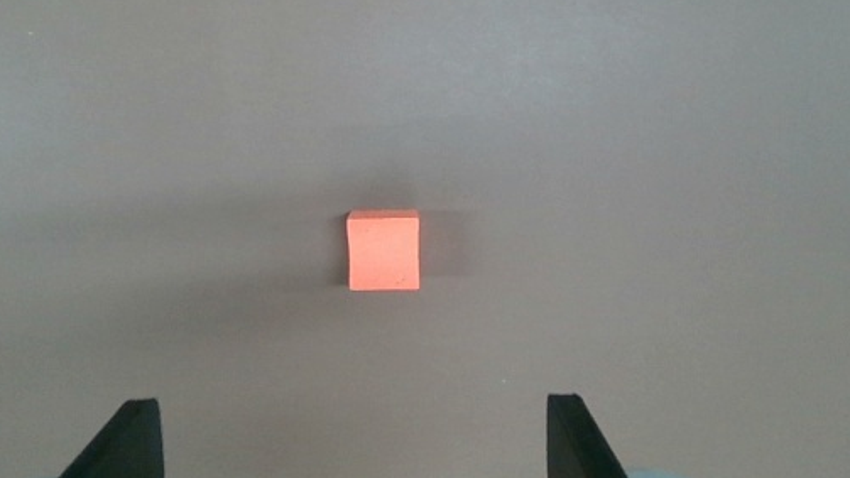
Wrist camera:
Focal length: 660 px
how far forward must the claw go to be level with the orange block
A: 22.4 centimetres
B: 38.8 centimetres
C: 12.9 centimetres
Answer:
B
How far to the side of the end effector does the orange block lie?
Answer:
Right: 0.3 centimetres
